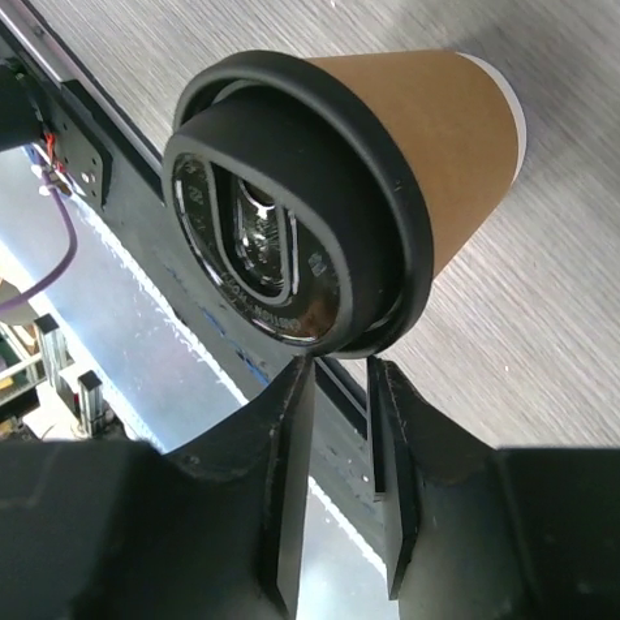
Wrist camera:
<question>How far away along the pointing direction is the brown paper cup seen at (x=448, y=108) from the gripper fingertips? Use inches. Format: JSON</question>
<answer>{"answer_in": 2.0}</answer>
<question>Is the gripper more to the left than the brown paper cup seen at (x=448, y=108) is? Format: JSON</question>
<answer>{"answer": true}</answer>
